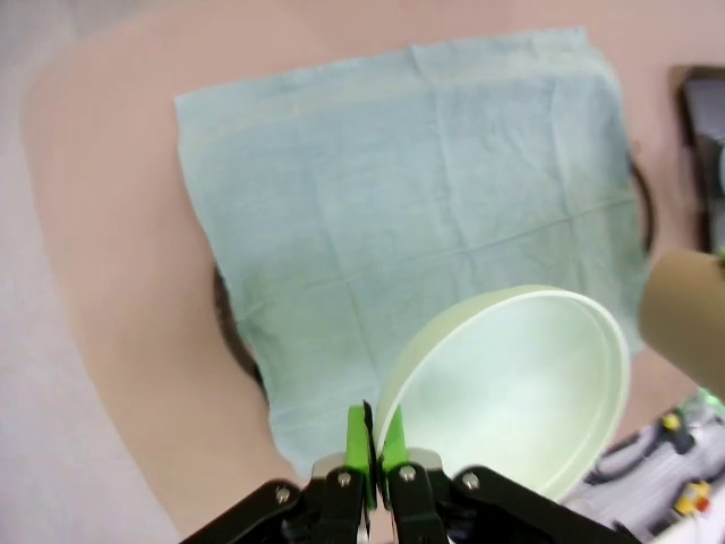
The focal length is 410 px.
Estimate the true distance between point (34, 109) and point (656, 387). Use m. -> ~0.767 meters
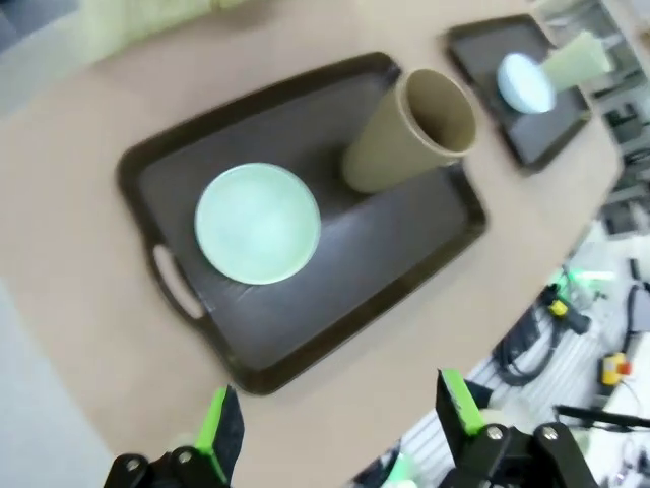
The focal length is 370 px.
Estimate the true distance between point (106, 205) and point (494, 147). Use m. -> ~0.582 meters
